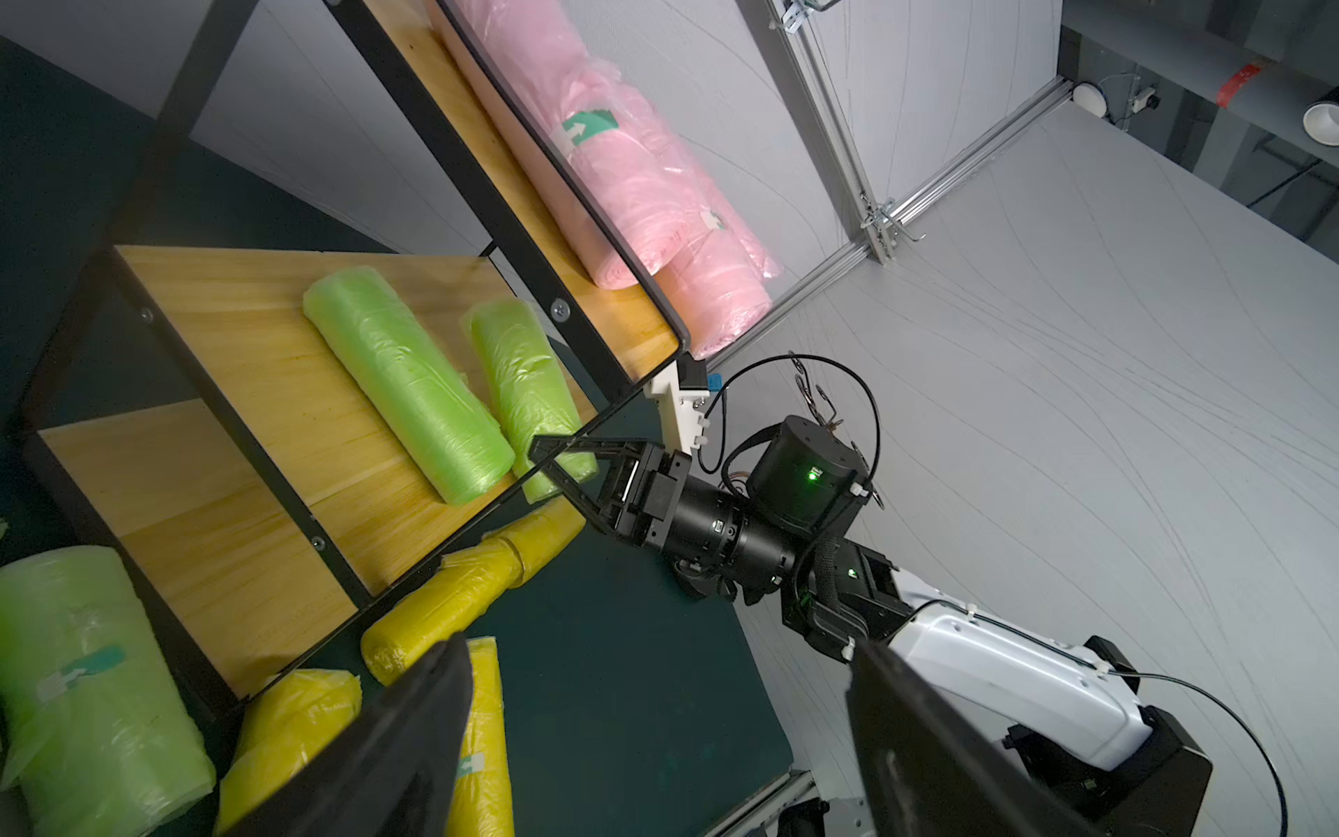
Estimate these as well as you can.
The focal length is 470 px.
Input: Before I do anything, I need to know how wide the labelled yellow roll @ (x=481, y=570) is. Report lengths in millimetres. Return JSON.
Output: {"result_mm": 48}
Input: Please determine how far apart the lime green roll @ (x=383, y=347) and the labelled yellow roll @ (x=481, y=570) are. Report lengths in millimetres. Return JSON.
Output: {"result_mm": 242}
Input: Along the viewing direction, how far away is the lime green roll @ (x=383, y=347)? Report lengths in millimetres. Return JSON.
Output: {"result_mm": 265}
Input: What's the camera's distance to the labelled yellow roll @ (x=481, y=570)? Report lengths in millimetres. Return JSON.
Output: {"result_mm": 432}
